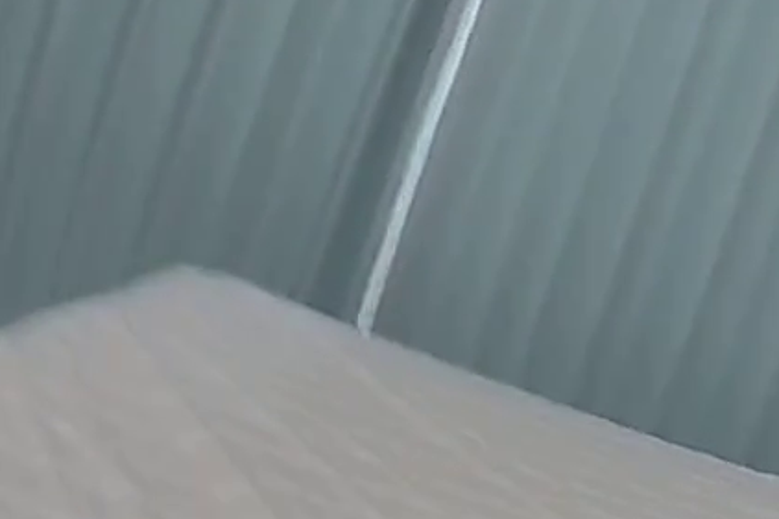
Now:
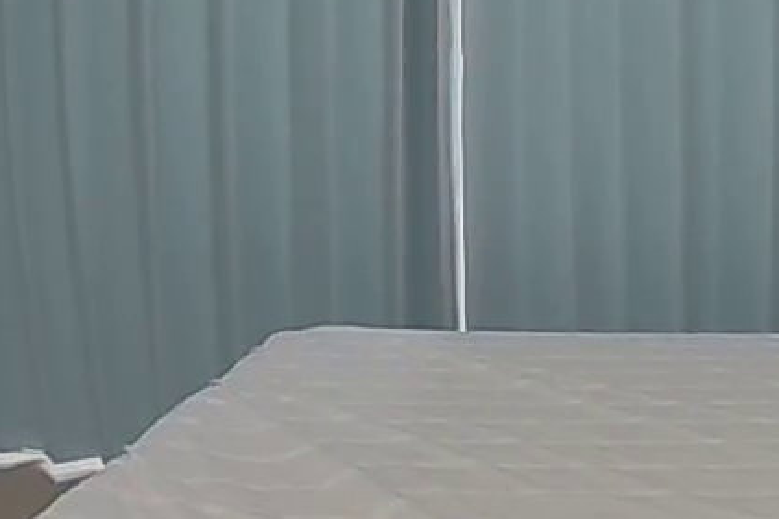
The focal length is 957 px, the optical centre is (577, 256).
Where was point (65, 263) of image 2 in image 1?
[5, 120]
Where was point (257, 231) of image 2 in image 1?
[200, 160]
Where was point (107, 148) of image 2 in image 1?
[87, 26]
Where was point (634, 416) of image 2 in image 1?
[498, 473]
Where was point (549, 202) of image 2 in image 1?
[487, 234]
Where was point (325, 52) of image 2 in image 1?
[329, 14]
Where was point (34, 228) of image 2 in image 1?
out of view
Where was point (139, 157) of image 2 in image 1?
[114, 46]
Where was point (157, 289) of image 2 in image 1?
[84, 178]
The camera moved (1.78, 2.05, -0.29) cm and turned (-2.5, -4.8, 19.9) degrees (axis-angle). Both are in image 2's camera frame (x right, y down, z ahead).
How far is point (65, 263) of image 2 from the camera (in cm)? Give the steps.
In image 1: (5, 120)
Lens distortion: too large to triangulate
Depth: about 192.1 cm
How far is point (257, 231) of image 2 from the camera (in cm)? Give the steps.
In image 1: (200, 160)
Lens distortion: too large to triangulate
Depth: about 192.2 cm
